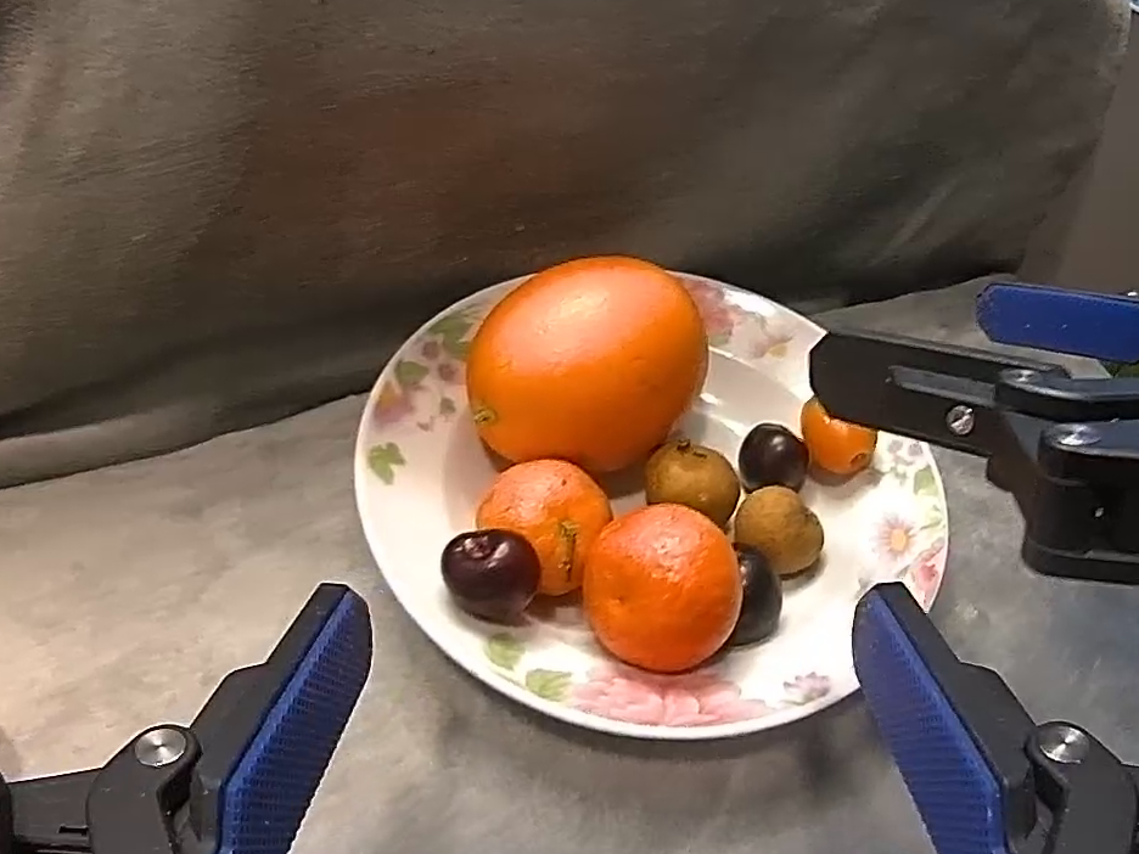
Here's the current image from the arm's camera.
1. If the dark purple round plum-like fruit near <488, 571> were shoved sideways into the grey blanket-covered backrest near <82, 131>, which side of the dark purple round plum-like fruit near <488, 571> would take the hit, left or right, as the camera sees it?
left
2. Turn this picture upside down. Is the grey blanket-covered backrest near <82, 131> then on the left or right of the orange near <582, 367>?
right
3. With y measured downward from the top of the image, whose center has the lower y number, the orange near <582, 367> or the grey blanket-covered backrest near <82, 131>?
the grey blanket-covered backrest
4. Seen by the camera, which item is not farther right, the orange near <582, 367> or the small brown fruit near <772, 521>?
the orange
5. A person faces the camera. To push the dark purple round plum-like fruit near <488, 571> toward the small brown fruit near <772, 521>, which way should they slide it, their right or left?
left
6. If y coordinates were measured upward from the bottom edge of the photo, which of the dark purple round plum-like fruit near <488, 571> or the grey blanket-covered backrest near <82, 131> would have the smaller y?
the dark purple round plum-like fruit
